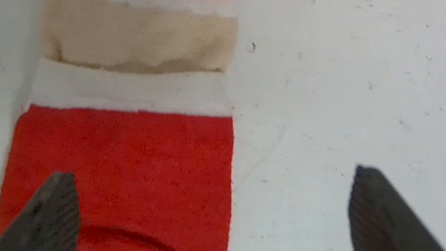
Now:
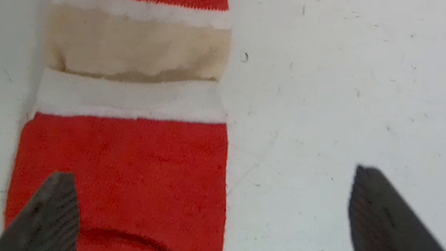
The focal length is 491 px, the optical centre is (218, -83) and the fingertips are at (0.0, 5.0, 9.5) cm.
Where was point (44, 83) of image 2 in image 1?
[40, 74]
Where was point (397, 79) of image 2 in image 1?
[411, 70]
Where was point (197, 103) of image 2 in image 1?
[201, 96]
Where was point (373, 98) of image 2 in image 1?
[386, 90]
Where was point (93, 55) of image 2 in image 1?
[92, 45]
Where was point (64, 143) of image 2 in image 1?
[61, 136]
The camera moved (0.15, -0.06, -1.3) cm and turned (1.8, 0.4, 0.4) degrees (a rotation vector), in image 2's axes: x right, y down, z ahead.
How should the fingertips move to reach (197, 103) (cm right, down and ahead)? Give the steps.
Same point in image 1: (201, 96)
Lens distortion: small
Corrected for the turn = (201, 96) rotated by (-1.8, -0.4, -0.4) degrees = (199, 114)
Parallax in y = 114 - 103 = 11 px
Pixels from centre = 114 - (-83) = 197 px
Depth = (focal length * move down - pixels from centre * move ahead) / parallax = (491 * (-0.06) - 197 * (-1.3)) / 11 = (-29.46 - (-256.1)) / 11 = 226.64 / 11 = 20.6 cm
Right of the camera: about -0.9 cm
Down from the camera: about 7.3 cm
Offset = (right, down, depth) - fingertips = (-0.9, 7.3, 20.6) - (0.0, 5.0, 9.5) = (-0.9, 2.3, 11.1) cm
Between the fingers? no
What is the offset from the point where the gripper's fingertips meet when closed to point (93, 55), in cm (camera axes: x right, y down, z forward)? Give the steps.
Same point in image 1: (92, 45)
Lens distortion: small
Corrected for the turn = (92, 45) rotated by (-1.8, -0.4, -0.4) degrees = (88, 63)
Parallax in y = 63 - 55 = 8 px, too small to triangulate
Depth: about 19.4 cm
Right of the camera: about -4.9 cm
Down from the camera: about 5.1 cm
Offset = (right, down, depth) - fingertips = (-4.9, 5.1, 19.4) - (0.0, 5.0, 9.5) = (-4.9, 0.1, 9.9) cm
Between the fingers? no
